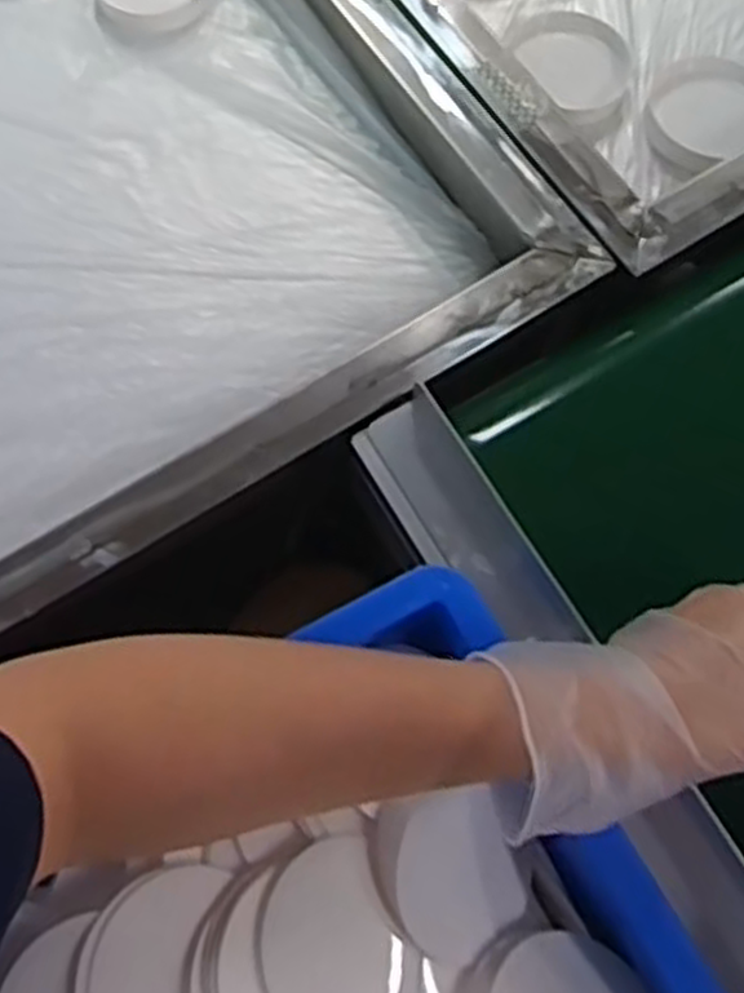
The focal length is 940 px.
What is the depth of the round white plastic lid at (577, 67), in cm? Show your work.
Opposite edges: (532, 16), (616, 111)
Real span ~ 7.9 cm
Span in pixels = sqrt((616 - 532)**2 + (111 - 16)**2) = 127 px
Distance from the camera = focal length * real span / span in pixels = 940 * 7.9 / 127 = 58.5 cm
